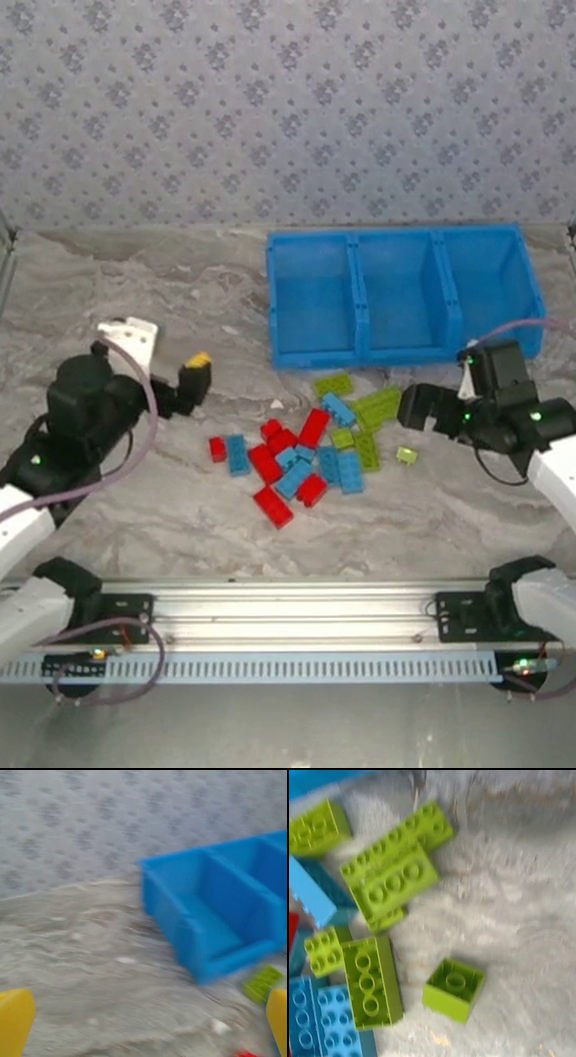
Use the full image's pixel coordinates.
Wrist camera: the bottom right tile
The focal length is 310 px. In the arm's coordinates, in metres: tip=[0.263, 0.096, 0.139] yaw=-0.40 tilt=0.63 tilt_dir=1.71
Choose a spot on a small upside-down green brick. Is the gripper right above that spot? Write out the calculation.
Small upside-down green brick: pixel (454, 989)
Where the gripper would land: (498, 972)
Gap right in the image ~ -0.025 m
Gap up in the image ~ -0.008 m
Image right, in the arm's axes = (cos(yaw), sin(yaw)) = (cos(-0.40), sin(-0.40)) = (0.921, -0.389)
Image up, in the arm's axes = (-sin(yaw), cos(yaw)) = (0.389, 0.921)
Move = gap right * image right + gap up * image up = -0.025 * (0.921, -0.389) + (-0.008) * (0.389, 0.921) = (-0.026, 0.002) m
New position = tip + move = (0.263, 0.096) + (-0.026, 0.002) = (0.237, 0.098) m
Distance to move = sqrt((-0.026)**2 + 0.002**2) = 0.026 m
Lined up (within 0.02 m)? 0.026 >= 0.02, so no
